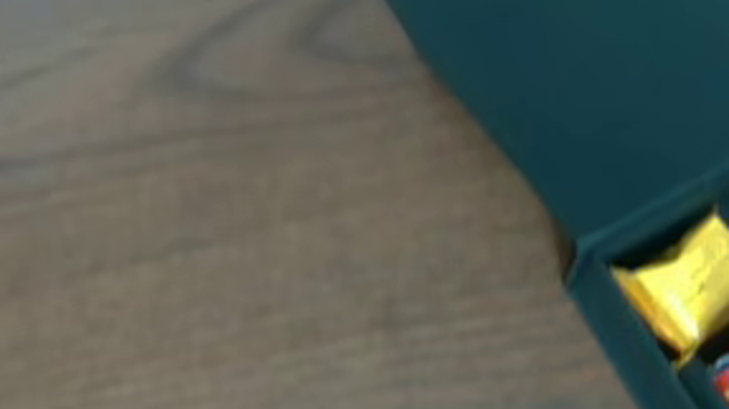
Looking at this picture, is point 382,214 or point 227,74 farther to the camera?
point 227,74

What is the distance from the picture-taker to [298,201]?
18.97 inches

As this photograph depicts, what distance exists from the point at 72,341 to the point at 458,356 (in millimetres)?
221

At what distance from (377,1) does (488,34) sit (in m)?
0.08

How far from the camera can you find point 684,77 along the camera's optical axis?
1.360 feet

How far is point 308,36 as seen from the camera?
1.679 feet

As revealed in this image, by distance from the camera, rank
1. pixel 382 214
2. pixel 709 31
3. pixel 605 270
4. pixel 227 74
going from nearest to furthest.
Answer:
pixel 605 270
pixel 709 31
pixel 382 214
pixel 227 74

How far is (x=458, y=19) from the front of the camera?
1.597 ft

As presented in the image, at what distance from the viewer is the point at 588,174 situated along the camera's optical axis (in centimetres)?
39.9

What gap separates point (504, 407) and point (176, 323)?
18.9 cm

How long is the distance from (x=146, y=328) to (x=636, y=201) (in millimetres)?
276

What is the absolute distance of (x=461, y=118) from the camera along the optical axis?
0.48 meters

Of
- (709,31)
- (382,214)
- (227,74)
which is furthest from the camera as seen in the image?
(227,74)

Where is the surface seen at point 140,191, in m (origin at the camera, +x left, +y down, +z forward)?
(0.133, -0.007, 0.496)

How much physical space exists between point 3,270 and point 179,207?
112 mm

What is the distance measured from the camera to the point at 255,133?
1.632ft

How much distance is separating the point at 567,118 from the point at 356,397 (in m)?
0.19

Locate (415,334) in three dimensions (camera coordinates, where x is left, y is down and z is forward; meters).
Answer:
(-0.028, 0.071, 0.451)

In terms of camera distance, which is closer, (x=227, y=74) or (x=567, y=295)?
(x=567, y=295)

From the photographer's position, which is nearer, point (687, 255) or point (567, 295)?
point (687, 255)

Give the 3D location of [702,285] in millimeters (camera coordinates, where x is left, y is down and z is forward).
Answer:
(-170, 41, 408)

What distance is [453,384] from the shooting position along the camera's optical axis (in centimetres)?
44.1

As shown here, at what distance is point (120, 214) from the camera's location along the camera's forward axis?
1.620 ft
